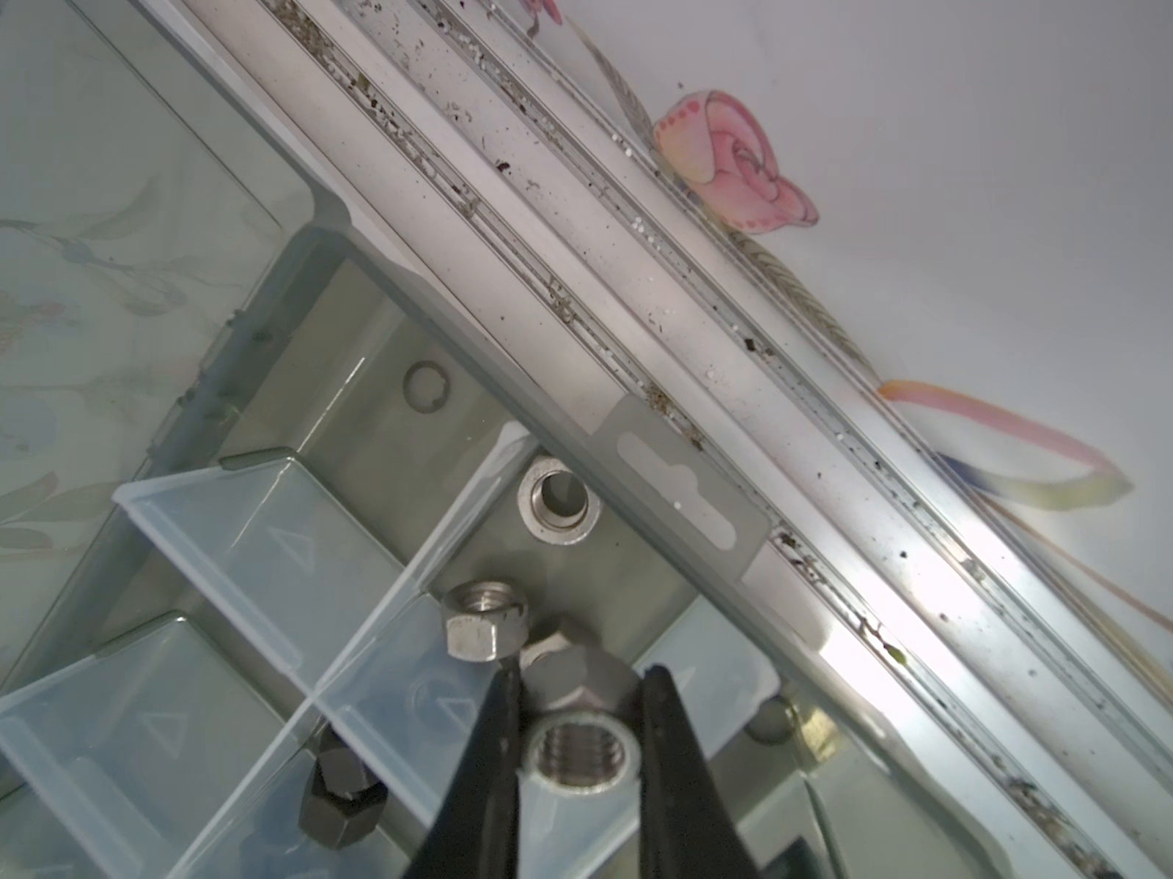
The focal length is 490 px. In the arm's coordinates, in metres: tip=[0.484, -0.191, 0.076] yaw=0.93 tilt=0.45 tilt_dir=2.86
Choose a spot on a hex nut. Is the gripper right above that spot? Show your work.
Hex nut: pixel (485, 617)
Spot straight below the gripper: (570, 698)
Error right in the image ≈ -0.029 m
Error up in the image ≈ -0.003 m
Image right, in the arm's axes = (cos(yaw), sin(yaw)) = (cos(0.93), sin(0.93)) = (0.598, 0.802)
Image up, in the arm's axes = (-sin(yaw), cos(yaw)) = (-0.802, 0.598)
Move = error right · image right + error up · image up = -0.029 · (0.598, 0.802) + (-0.003) · (-0.802, 0.598) = (-0.015, -0.025) m
Goal = tip + move = (0.484, -0.191) + (-0.015, -0.025) = (0.469, -0.216) m
Length of the move = √((-0.015)² + (-0.025)²) = 0.029 m
Lined up (within 0.02 m)? 0.029 ≥ 0.02, so no
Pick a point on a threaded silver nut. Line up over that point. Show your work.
Threaded silver nut: pixel (580, 751)
Spot straight below the gripper: (570, 698)
Error right in the image ≈ 0.003 m
Error up in the image ≈ -0.007 m
Image right, in the arm's axes = (cos(yaw), sin(yaw)) = (cos(0.93), sin(0.93)) = (0.598, 0.802)
Image up, in the arm's axes = (-sin(yaw), cos(yaw)) = (-0.802, 0.598)
Move = error right · image right + error up · image up = 0.003 · (0.598, 0.802) + (-0.007) · (-0.802, 0.598) = (0.007, -0.002) m
Goal = tip + move = (0.484, -0.191) + (0.007, -0.002) = (0.491, -0.193) m
Length of the move = √(0.007² + (-0.002)²) = 0.007 m
Lined up already (within 0.02 m)? 0.007 < 0.02, so yes
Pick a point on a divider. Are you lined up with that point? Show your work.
Divider: pixel (376, 633)
Spot straight below the gripper: (570, 698)
Error right in the image ≈ -0.046 m
Error up in the image ≈ 0.003 m
Image right, in the arm's axes = (cos(yaw), sin(yaw)) = (cos(0.93), sin(0.93)) = (0.598, 0.802)
Image up, in the arm's axes = (-sin(yaw), cos(yaw)) = (-0.802, 0.598)
Move = error right · image right + error up · image up = -0.046 · (0.598, 0.802) + 0.003 · (-0.802, 0.598) = (-0.030, -0.035) m
Goal = tip + move = (0.484, -0.191) + (-0.030, -0.035) = (0.454, -0.226) m
Length of the move = √((-0.030)² + (-0.035)²) = 0.046 m
Lined up (within 0.02 m)? 0.046 ≥ 0.02, so no
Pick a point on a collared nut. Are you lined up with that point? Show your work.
Collared nut: pixel (560, 506)
Spot straight below the gripper: (570, 698)
Error right in the image ≈ -0.012 m
Error up in the image ≈ 0.022 m
Image right, in the arm's axes = (cos(yaw), sin(yaw)) = (cos(0.93), sin(0.93)) = (0.598, 0.802)
Image up, in the arm's axes = (-sin(yaw), cos(yaw)) = (-0.802, 0.598)
Move = error right · image right + error up · image up = -0.012 · (0.598, 0.802) + 0.022 · (-0.802, 0.598) = (-0.025, 0.004) m
Goal = tip + move = (0.484, -0.191) + (-0.025, 0.004) = (0.459, -0.187) m
Length of the move = √((-0.025)² + 0.004²) = 0.025 m
Lined up (within 0.02 m)? 0.025 ≥ 0.02, so no
